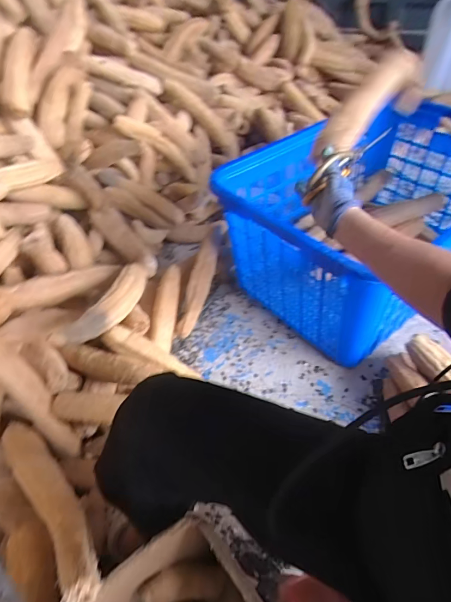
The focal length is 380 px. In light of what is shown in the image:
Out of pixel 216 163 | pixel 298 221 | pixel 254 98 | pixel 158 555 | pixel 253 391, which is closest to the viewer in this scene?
pixel 158 555

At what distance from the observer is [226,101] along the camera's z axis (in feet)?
6.00

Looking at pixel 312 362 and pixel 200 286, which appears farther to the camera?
pixel 200 286

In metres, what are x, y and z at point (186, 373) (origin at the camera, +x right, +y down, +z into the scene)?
(-0.092, 0.170, 0.879)

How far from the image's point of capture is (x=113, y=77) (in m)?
1.56

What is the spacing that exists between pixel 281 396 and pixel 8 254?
0.87 metres

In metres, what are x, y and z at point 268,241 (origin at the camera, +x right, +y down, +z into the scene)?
(0.108, -0.149, 0.935)

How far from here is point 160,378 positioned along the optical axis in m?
0.51

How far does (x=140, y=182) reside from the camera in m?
1.37

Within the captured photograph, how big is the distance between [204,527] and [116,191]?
1113 millimetres

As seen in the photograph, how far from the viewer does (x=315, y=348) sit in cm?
107.1

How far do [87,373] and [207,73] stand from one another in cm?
178.4

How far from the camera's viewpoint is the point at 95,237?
4.101 ft

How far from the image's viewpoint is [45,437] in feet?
2.61

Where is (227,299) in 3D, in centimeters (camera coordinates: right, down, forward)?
(0.8, -0.6, 123.7)

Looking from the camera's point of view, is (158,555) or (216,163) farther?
(216,163)

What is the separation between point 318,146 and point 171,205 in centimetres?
75.6

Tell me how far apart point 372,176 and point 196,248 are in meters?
0.71

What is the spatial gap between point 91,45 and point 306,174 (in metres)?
1.29

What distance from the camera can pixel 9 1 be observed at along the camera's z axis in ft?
4.95

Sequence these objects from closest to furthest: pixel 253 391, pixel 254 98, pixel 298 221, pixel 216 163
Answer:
pixel 253 391 < pixel 298 221 < pixel 216 163 < pixel 254 98

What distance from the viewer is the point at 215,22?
191.9 centimetres

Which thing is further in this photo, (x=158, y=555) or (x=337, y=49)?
(x=337, y=49)
